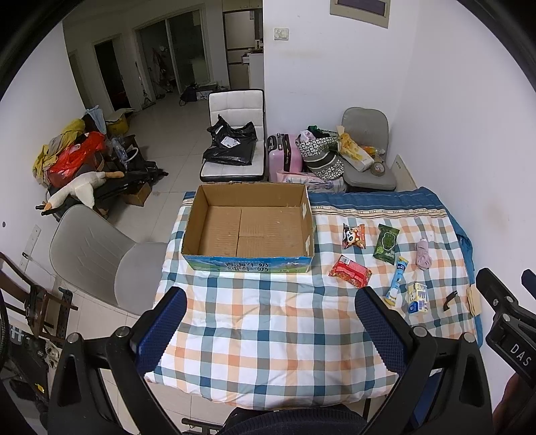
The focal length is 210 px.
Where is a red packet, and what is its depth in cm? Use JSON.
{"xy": [350, 276], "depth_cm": 52.7}
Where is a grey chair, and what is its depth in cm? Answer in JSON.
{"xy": [94, 254], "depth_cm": 71.1}
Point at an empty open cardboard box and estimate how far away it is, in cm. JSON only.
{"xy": [248, 231], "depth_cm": 63.3}
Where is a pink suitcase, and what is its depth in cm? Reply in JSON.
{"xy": [283, 157], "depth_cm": 128.7}
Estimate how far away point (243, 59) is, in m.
1.89
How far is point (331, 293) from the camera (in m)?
0.52
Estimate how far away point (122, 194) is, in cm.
161.5
